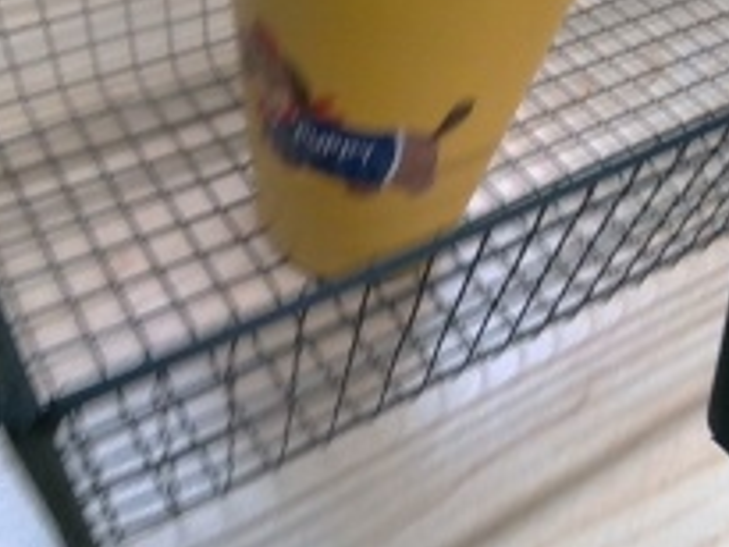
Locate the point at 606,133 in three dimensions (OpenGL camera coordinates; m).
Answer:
(0.080, 0.047, -0.268)

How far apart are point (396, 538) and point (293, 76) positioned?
4.19 inches

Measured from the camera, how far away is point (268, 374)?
19.9 cm

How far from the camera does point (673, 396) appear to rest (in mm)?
215

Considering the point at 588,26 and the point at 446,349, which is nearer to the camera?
the point at 446,349

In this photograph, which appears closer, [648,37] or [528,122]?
[528,122]

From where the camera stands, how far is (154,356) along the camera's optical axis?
0.357ft

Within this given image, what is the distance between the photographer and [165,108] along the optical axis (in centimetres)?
24.7

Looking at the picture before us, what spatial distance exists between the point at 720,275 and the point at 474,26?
0.141 meters

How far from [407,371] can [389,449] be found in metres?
0.023

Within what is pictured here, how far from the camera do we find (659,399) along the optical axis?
21.3 centimetres

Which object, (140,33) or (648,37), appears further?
(648,37)

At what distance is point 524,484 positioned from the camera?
0.636 feet

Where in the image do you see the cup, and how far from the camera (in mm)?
(410, 44), 138 mm

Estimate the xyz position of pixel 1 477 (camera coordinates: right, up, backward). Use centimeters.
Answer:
(-8.5, -4.8, -17.3)

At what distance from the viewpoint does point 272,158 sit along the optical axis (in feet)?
0.602

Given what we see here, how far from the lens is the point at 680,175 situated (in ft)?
0.863

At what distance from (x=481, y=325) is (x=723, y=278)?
0.078 m

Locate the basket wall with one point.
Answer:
[656, 165]
